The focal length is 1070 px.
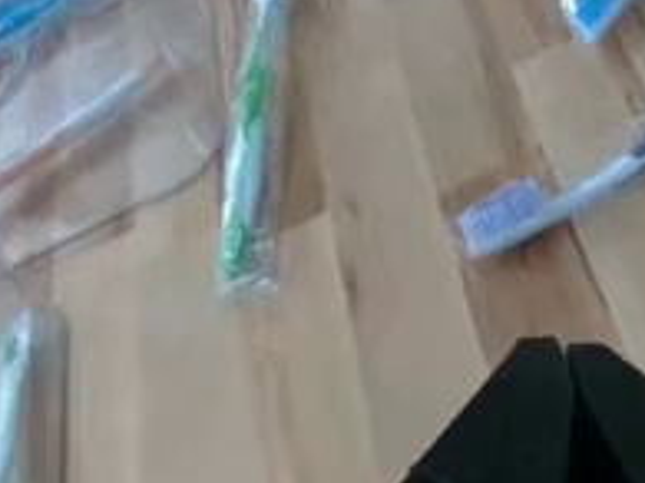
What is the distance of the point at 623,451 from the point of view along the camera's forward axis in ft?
0.256

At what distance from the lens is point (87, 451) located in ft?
1.363

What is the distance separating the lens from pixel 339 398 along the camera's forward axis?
370mm

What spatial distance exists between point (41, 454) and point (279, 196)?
0.135 metres

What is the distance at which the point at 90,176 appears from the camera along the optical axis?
523mm

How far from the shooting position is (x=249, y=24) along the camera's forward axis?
517mm

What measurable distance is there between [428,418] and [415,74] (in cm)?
16.5

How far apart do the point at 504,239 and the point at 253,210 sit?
0.119 meters

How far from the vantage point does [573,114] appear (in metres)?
0.392

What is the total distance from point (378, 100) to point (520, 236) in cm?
11.4

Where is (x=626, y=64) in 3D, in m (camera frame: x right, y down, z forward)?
(0.115, -0.067, 0.393)

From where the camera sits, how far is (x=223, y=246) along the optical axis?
440 mm

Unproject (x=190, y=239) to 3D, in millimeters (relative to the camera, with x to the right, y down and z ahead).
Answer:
(-53, -1, 461)

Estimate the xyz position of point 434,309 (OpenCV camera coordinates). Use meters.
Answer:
(0.040, 0.023, 0.372)

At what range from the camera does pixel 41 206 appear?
528mm

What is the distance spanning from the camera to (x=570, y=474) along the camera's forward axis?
0.273ft

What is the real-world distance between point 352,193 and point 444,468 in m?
0.353

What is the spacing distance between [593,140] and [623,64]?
0.038 m
